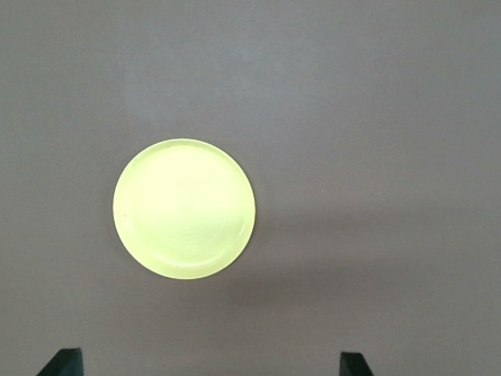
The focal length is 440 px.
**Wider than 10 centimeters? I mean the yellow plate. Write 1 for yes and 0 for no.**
1

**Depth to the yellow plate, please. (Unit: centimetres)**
57.8

